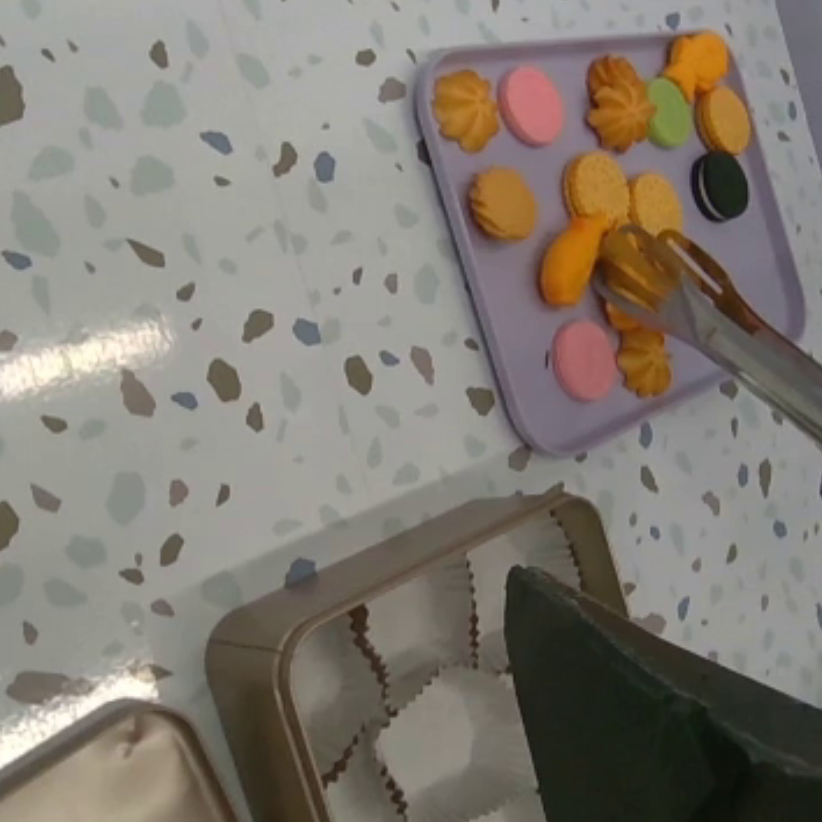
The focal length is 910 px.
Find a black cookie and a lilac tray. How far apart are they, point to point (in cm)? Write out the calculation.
Black cookie: pixel (720, 186), depth ~ 58.1 cm
Lilac tray: pixel (751, 244), depth ~ 61.3 cm
Difference across the image ~ 4.7 cm
Depth difference = 61.3 - 58.1 = 3.2 cm
Distance = sqrt(difference across the image**2 + depth difference**2) = sqrt(4.7**2 + 3.2**2) = 5.7 cm
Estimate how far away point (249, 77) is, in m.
0.41
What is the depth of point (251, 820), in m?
0.36
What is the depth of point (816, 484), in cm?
62.6
